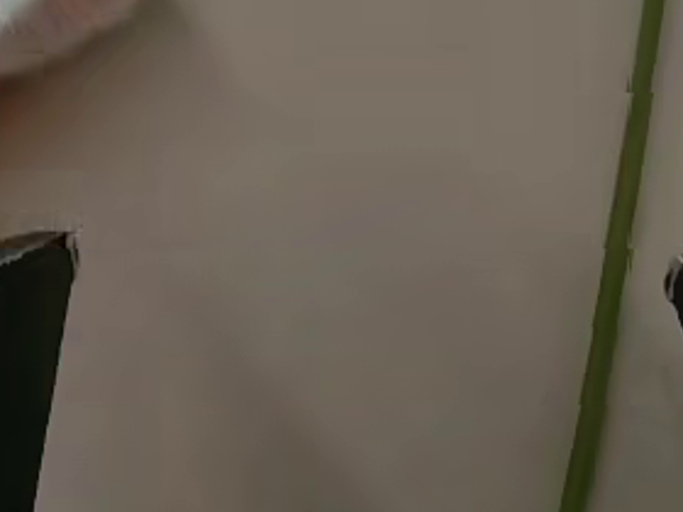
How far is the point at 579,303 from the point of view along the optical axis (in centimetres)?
16.6

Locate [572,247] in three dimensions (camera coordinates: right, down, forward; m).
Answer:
(0.040, -0.002, 0.171)

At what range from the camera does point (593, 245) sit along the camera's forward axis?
171 mm

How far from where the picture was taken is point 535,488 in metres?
0.151

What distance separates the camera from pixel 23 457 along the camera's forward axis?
0.081 metres

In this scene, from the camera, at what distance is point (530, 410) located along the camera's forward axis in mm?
157

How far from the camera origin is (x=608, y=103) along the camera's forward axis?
0.186 m

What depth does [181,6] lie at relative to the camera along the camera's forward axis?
0.189 m

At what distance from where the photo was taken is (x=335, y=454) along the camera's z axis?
0.149 metres

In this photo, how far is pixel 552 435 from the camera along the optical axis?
0.155 metres
